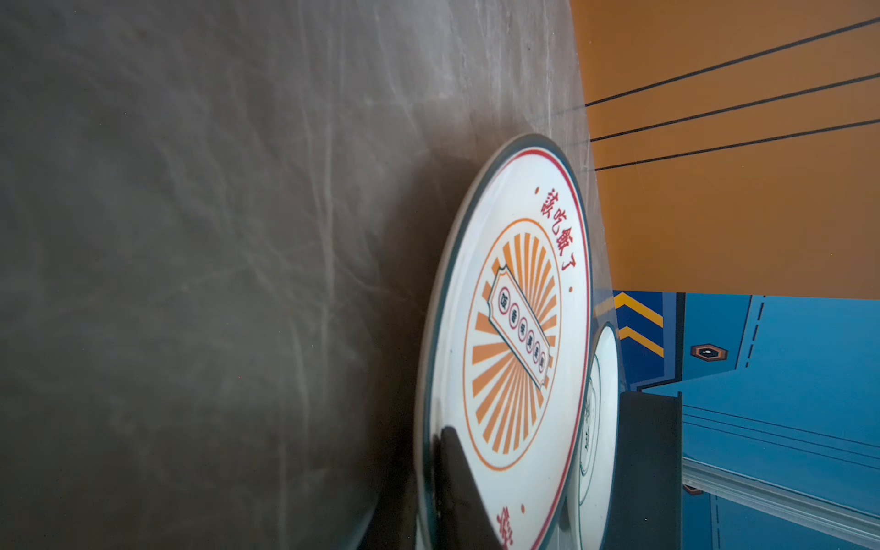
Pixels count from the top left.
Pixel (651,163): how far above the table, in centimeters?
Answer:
about 4.4 centimetres
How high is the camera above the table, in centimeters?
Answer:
about 6.6 centimetres
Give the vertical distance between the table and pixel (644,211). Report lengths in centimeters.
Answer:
about 3.5 centimetres
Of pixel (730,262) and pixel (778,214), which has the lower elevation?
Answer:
pixel (730,262)
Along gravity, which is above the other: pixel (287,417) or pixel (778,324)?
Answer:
pixel (778,324)
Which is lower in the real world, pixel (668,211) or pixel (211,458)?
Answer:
pixel (211,458)
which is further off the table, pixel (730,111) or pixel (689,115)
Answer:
pixel (730,111)
